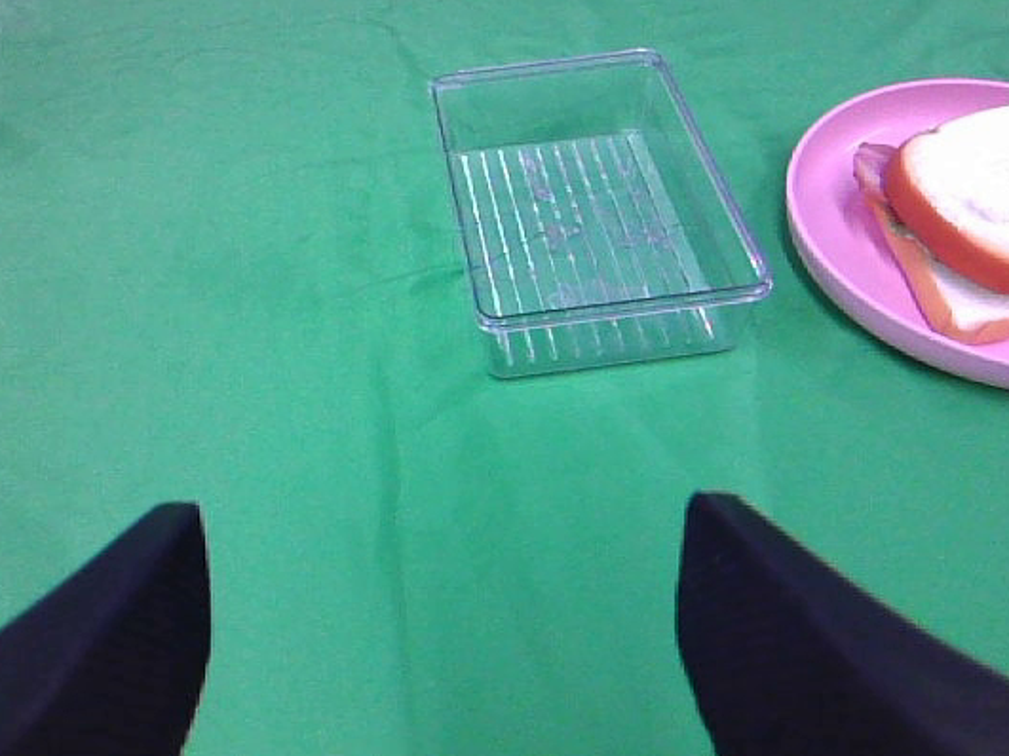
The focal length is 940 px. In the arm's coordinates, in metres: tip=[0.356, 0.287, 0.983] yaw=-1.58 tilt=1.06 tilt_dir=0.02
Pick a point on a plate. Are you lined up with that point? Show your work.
Plate: pixel (837, 236)
Going straight down, the gripper lands: below the picture
Error right in the picture ≈ 0.201 m
Error up in the picture ≈ 0.292 m
Picture right, in the arm's axes = (cos(yaw), sin(yaw)) = (cos(-1.58), sin(-1.58)) = (-0.009, -1.000)
Picture up, in the arm's axes = (-sin(yaw), cos(yaw)) = (1.000, -0.009)
Move = error right × picture right + error up × picture up = 0.201 × (-0.009, -1.000) + 0.292 × (1.000, -0.009) = (0.290, -0.204) m
New position = tip + move = (0.356, 0.287) + (0.290, -0.204) = (0.646, 0.083) m
Distance to move = √(0.290² + (-0.204)²) = 0.355 m
Lined up (within 0.02 m)? 0.355 ≥ 0.02, so no
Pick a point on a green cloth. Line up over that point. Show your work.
Green cloth: pixel (158, 272)
Going straight down, the gripper lands: below the picture
Error right in the picture ≈ -0.157 m
Error up in the picture ≈ 0.289 m
Picture right, in the arm's axes = (cos(yaw), sin(yaw)) = (cos(-1.58), sin(-1.58)) = (-0.009, -1.000)
Picture up, in the arm's axes = (-sin(yaw), cos(yaw)) = (1.000, -0.009)
Move = error right × picture right + error up × picture up = -0.157 × (-0.009, -1.000) + 0.289 × (1.000, -0.009) = (0.290, 0.154) m
New position = tip + move = (0.356, 0.287) + (0.290, 0.154) = (0.646, 0.441) m
Distance to move = √(0.290² + 0.154²) = 0.328 m
Lined up before the move (within 0.02 m)? 0.328 ≥ 0.02, so no
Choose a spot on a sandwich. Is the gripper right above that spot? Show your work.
Sandwich: pixel (956, 196)
Going straight down, the gripper lands: below the picture
Error right in the picture ≈ 0.240 m
Error up in the picture ≈ 0.275 m
Picture right, in the arm's axes = (cos(yaw), sin(yaw)) = (cos(-1.58), sin(-1.58)) = (-0.009, -1.000)
Picture up, in the arm's axes = (-sin(yaw), cos(yaw)) = (1.000, -0.009)
Move = error right × picture right + error up × picture up = 0.240 × (-0.009, -1.000) + 0.275 × (1.000, -0.009) = (0.273, -0.242) m
New position = tip + move = (0.356, 0.287) + (0.273, -0.242) = (0.629, 0.045) m
Distance to move = √(0.273² + (-0.242)²) = 0.365 m
Lined up (within 0.02 m)? 0.365 ≥ 0.02, so no
